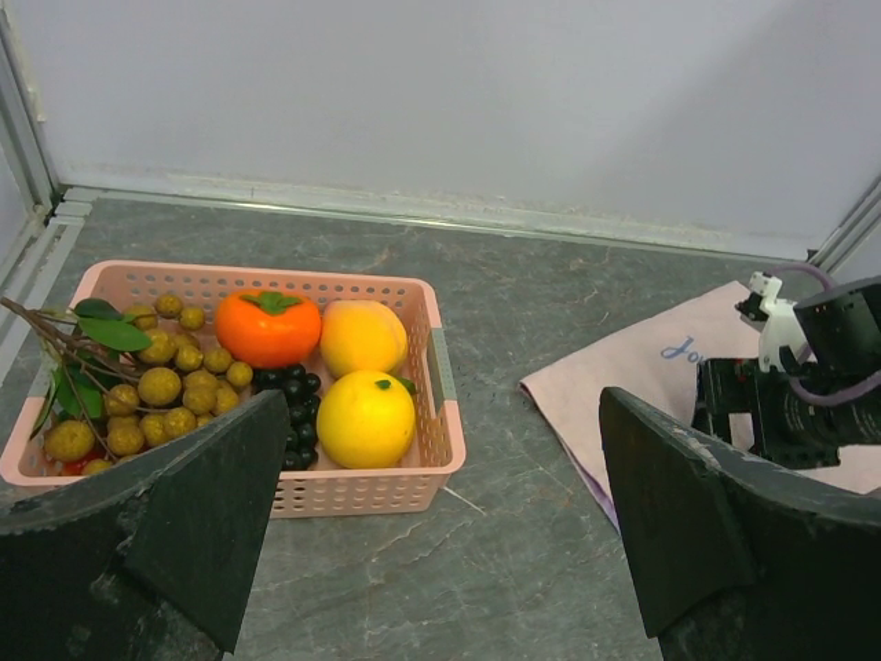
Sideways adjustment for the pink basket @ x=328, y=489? left: 3.3 inches
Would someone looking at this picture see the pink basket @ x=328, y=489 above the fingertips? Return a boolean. false
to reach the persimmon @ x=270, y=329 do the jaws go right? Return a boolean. false
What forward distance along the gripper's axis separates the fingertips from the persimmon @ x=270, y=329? 7.9 inches
